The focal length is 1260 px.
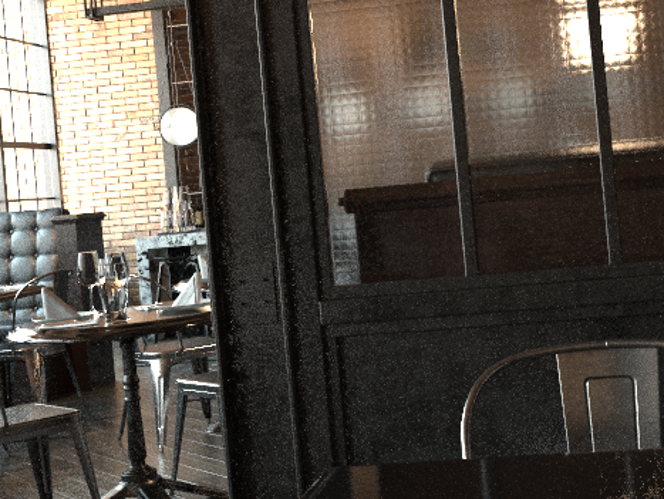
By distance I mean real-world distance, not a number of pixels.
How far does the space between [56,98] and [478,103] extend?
10999mm

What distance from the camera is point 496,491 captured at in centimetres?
160

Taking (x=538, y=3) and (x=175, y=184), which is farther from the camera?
(x=175, y=184)

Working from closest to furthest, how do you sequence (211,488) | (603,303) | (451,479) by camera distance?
(451,479)
(603,303)
(211,488)

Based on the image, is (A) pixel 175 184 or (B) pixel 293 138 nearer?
(B) pixel 293 138

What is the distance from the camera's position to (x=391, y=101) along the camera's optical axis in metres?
2.75

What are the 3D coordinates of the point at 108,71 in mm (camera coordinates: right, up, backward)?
(-2287, 1831, -13058)

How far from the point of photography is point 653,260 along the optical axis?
2653 mm

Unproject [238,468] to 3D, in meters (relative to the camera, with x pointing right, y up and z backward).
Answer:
(-0.21, -0.49, -2.87)

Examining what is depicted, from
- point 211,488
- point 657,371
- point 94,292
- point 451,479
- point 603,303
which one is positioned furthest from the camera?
point 94,292

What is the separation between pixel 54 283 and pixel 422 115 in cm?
461

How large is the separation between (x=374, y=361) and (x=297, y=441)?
240 mm

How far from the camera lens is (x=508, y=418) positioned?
2744mm

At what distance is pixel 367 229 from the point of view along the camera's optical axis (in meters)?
2.78

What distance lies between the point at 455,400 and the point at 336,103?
0.70 m

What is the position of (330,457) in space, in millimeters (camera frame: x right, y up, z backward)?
(-1, -454, -2808)

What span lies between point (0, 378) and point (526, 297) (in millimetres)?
5927

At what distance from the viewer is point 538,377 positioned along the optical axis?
2.72 m

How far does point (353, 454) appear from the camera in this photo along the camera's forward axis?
282 centimetres

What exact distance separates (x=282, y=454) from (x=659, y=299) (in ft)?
2.95

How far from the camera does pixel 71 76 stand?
13.1 metres

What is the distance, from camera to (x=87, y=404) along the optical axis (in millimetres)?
7817

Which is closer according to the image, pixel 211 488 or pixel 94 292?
pixel 211 488
